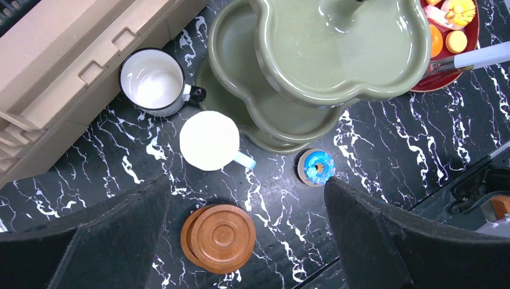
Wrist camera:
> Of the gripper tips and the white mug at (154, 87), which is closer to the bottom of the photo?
the gripper tips
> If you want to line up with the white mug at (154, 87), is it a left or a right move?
left
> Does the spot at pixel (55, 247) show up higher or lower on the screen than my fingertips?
lower
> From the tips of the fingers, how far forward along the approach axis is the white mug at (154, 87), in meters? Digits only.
0.217
